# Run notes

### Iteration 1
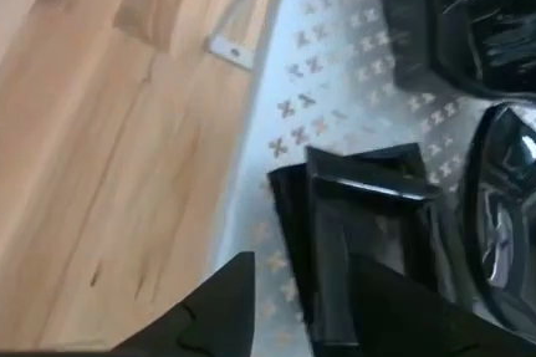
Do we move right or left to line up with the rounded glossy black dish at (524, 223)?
right

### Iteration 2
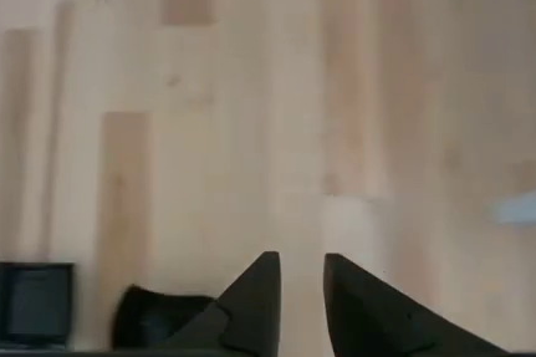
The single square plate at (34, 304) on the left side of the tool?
yep

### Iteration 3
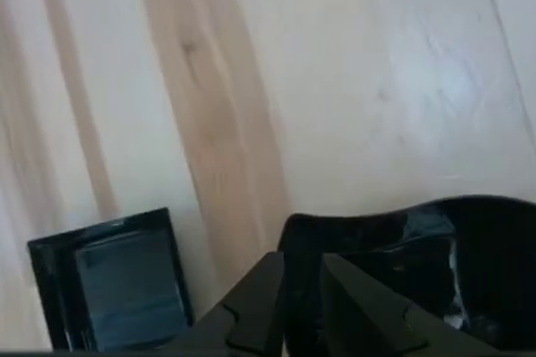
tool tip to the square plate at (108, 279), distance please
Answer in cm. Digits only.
9.5
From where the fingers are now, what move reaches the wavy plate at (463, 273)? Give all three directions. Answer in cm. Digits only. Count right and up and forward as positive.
(5.4, -1.2, 1.8)
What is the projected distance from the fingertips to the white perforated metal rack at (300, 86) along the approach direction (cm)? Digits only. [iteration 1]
6.6
